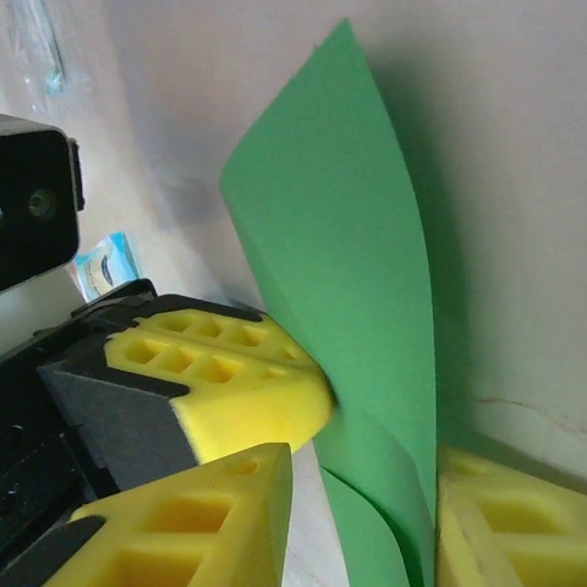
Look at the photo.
Question: Measure the gap from the fingertips to the green paper at <317, 188>.
Answer: The fingertips are 5.7 cm from the green paper at <317, 188>.

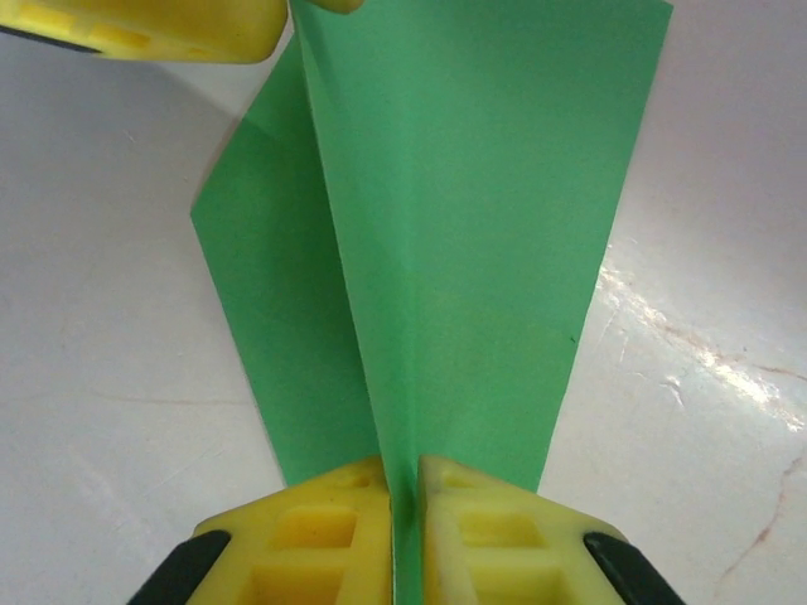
Question: Measure the gap from the fingertips to the green sheet at <474, 122>.
Answer: The fingertips are 8.6 cm from the green sheet at <474, 122>.

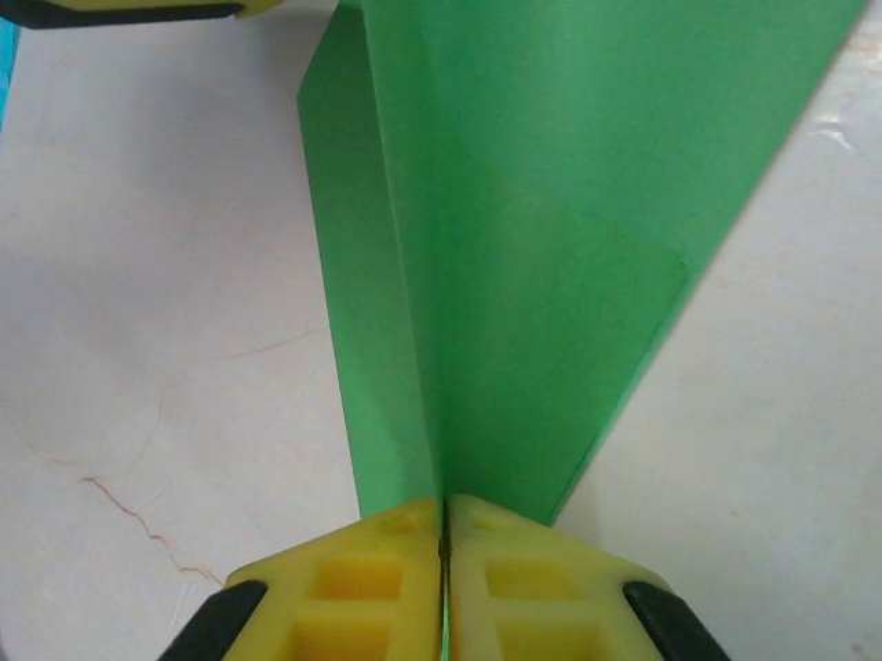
Question: Measure the gap from the fingertips to the green paper at <534, 171>.
Answer: The fingertips are 6.4 cm from the green paper at <534, 171>.

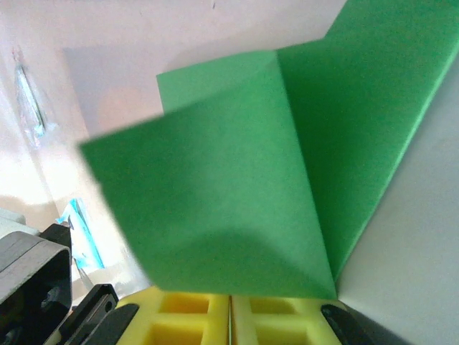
Question: Measure the gap from the fingertips to the green paper at <206, 187>.
Answer: The fingertips are 4.7 cm from the green paper at <206, 187>.

